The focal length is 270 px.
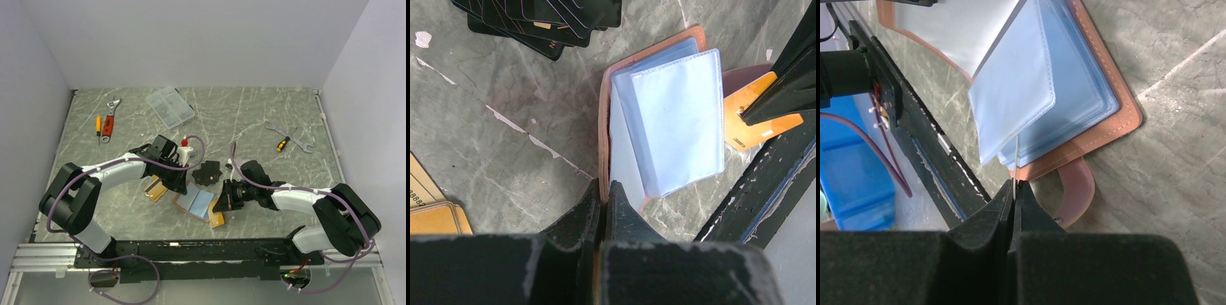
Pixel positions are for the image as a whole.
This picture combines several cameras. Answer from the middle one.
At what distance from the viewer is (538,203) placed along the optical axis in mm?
175

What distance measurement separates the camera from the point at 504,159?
0.513 ft

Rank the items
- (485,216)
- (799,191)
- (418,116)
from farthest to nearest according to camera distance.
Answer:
(799,191)
(485,216)
(418,116)

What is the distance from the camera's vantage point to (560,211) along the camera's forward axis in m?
0.18

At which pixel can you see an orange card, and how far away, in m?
(736,124), 0.199 m

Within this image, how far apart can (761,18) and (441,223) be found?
0.26m

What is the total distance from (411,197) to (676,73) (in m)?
0.15

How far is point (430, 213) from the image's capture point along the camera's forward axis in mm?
141

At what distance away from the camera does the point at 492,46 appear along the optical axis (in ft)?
0.45

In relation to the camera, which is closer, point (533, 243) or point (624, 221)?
point (533, 243)

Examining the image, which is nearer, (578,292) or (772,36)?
(578,292)

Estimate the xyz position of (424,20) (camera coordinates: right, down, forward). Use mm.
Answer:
(-82, -58, 121)

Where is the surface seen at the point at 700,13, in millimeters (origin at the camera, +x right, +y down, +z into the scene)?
(60, -95, 185)

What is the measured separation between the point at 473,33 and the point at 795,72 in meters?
0.17

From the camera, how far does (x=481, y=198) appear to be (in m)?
0.16

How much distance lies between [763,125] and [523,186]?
0.18m

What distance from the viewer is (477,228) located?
0.16m

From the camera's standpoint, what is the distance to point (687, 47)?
0.18 meters
